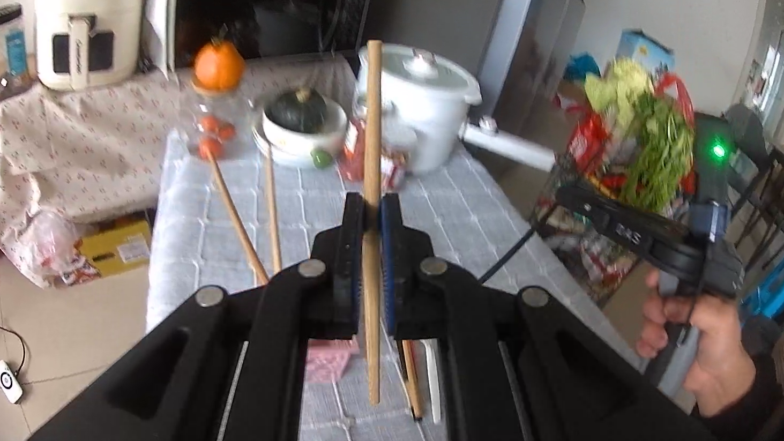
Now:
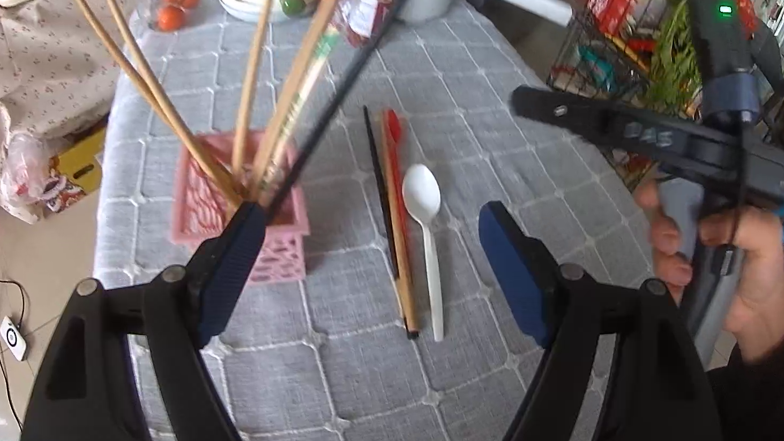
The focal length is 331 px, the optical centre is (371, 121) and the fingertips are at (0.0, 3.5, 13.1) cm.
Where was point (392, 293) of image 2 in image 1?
[402, 390]
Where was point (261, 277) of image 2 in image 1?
[307, 379]
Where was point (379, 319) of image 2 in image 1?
[392, 408]
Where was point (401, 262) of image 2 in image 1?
[409, 369]
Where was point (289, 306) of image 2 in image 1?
[326, 399]
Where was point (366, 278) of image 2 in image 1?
[382, 380]
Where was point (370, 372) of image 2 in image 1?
out of view
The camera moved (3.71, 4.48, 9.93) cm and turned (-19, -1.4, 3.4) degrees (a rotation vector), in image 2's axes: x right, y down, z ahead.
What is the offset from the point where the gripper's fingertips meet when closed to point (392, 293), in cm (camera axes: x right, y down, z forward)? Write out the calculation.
Same point in image 1: (402, 390)
Lens distortion: too large to triangulate
Estimated depth ≈ 23.5 cm
Right of the camera ≈ 1.7 cm
Down from the camera ≈ 13.6 cm
From the fingertips = (right, down, depth) - fingertips = (1.7, 13.6, 23.5) - (0.0, 3.5, 13.1) = (1.7, 10.1, 10.4) cm
If I closed now, would that point be between the fingertips? no
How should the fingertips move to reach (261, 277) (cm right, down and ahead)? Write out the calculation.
Same point in image 1: (307, 379)
Lens distortion: noticeable, but triangulation still works here
Without the rotation = (307, 379) rotated by (19, 1.4, -3.4) degrees = (335, 236)
Parallax in x = 335 - 261 = 74 px
Pixels from centre = 335 - 371 = -36 px
Depth = (focal length · move right - pixels from centre · move ahead) / parallax = (331 · 3.71 - (-36) · 9.93) / 74 = (1228.01 - (-357.48)) / 74 = 1585.49 / 74 = 21.4 cm
Right of the camera ≈ -8.1 cm
Down from the camera ≈ 11.4 cm
From the fingertips = (right, down, depth) - fingertips = (-8.1, 11.4, 21.4) - (0.0, 3.5, 13.1) = (-8.1, 7.9, 8.3) cm
If I closed now, would that point be between the fingertips? no
